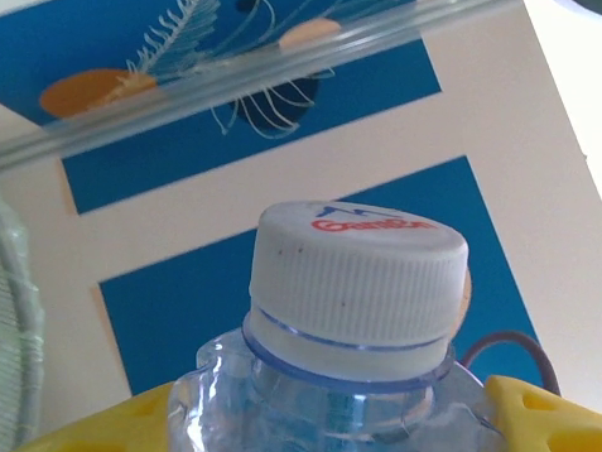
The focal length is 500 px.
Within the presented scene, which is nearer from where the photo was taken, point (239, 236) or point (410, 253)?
point (410, 253)

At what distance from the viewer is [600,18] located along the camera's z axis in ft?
6.440

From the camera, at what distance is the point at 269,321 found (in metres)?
0.079

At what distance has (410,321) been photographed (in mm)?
73

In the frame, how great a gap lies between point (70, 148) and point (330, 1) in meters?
0.460

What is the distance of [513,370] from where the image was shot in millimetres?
747

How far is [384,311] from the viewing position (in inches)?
2.87

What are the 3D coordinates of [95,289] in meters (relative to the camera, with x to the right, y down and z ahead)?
(-0.315, 0.098, 0.779)

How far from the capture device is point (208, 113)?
2.641 feet

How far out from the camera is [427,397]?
3.05 inches

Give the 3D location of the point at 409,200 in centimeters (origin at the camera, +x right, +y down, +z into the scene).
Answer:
(17.2, -4.1, 78.0)

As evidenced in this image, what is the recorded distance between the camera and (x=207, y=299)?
2.537 feet

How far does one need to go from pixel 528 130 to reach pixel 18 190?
817 millimetres

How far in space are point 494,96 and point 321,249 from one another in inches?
31.63

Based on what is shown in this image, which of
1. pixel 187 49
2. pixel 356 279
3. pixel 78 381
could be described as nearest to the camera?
pixel 356 279

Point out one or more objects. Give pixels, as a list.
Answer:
- clear bottle [355,292]

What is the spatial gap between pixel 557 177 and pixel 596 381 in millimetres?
325

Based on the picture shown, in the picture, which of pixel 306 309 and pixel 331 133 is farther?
pixel 331 133
